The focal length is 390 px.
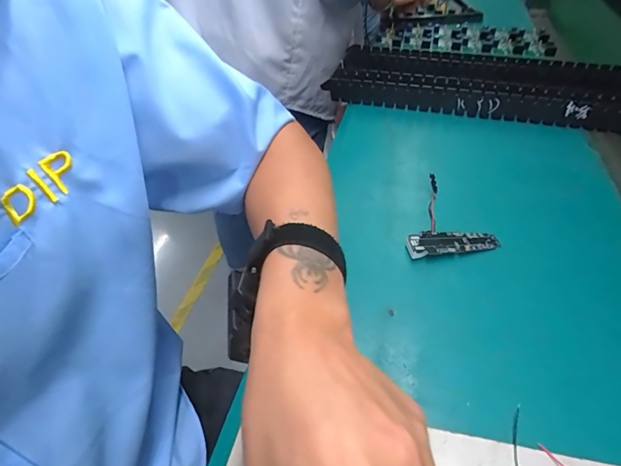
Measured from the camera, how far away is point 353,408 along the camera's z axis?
16.7 centimetres

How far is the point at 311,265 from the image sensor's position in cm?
23.9

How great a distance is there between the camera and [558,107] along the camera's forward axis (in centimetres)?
44.9

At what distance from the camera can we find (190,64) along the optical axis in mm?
282

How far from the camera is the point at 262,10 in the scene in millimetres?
564

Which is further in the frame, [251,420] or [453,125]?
[453,125]

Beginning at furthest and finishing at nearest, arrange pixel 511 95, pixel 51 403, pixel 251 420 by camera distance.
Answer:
pixel 511 95
pixel 51 403
pixel 251 420

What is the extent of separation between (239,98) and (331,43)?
16.70 inches

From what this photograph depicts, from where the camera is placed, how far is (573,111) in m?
0.440

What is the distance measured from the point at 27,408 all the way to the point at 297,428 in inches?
8.12

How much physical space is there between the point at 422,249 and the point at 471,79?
0.293 meters

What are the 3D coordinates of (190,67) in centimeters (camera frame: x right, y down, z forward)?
(-8.4, -11.7, 28.2)

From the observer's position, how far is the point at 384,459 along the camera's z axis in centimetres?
15.1

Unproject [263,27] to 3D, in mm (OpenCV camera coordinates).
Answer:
(-67, -302, 578)

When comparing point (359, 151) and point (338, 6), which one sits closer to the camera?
point (359, 151)

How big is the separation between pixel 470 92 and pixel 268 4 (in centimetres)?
31.1

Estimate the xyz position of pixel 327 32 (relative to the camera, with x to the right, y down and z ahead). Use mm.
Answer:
(29, -326, 632)

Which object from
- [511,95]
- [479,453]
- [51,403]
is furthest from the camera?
[511,95]

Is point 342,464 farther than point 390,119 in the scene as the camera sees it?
No

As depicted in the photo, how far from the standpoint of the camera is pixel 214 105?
0.960 ft

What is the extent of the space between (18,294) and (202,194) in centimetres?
13.8

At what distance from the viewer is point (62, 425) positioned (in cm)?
28.1

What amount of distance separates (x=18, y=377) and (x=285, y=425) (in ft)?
0.631
